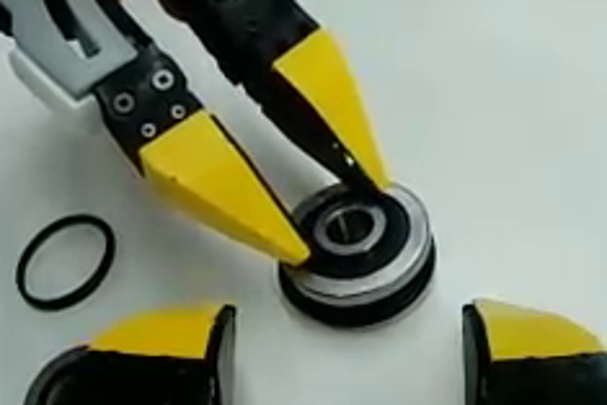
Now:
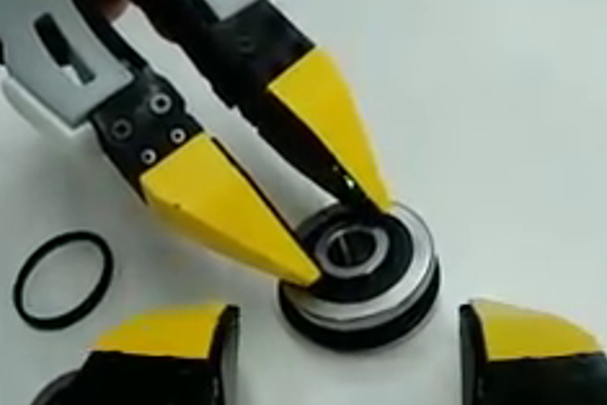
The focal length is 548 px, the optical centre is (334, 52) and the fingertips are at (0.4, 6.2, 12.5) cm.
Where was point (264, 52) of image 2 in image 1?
[270, 32]
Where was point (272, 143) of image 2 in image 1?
[274, 120]
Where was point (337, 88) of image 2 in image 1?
[339, 68]
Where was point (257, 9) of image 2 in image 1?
out of view
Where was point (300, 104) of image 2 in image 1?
[304, 82]
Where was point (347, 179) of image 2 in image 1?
[347, 157]
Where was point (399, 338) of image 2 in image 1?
[396, 315]
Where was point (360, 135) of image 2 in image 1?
[361, 115]
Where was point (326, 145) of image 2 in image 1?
[328, 123]
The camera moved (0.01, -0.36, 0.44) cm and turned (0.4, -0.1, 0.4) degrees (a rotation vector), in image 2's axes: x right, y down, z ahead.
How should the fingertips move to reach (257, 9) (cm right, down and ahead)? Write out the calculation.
Same point in image 1: out of view, so can't triangulate
Depth by eye ≈ 14.9 cm
Right of the camera = (x - centre x) · depth / focal length = (257 - 334) · 14.9 / 548 = -2.1 cm
Down from the camera = (y - centre y) · depth / focal length = (9 - 52) · 14.9 / 548 = -1.2 cm
Offset = (right, down, depth) - fingertips = (-2.1, -1.2, 14.9) - (0.4, 6.2, 12.5) = (-2.5, -7.4, 2.4) cm
Between the fingers? no
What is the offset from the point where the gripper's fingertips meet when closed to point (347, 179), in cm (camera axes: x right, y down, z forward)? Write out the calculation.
Same point in image 1: (347, 157)
Lens distortion: small
With the camera's turn undone = (347, 157) rotated by (-0.4, 0.1, -0.4) degrees = (349, 161)
Disparity in y = 161 - 179 = -18 px
Pixels from centre = 161 - 52 = 109 px
Depth = (focal length · move down - pixels from centre · move ahead) / disparity = (548 · (-0.36) - 109 · 0.44) / (-18) = (-197.28 - 47.96) / (-18) = -245.24 / (-18) = 13.6 cm
Right of the camera = (x - centre x) · depth / focal length = (347 - 334) · 13.6 / 548 = 0.3 cm
Down from the camera = (y - centre y) · depth / focal length = (179 - 52) · 13.6 / 548 = 3.2 cm
Offset = (right, down, depth) - fingertips = (0.3, 3.2, 13.6) - (0.4, 6.2, 12.5) = (-0.1, -3.0, 1.1) cm
Between the fingers? no
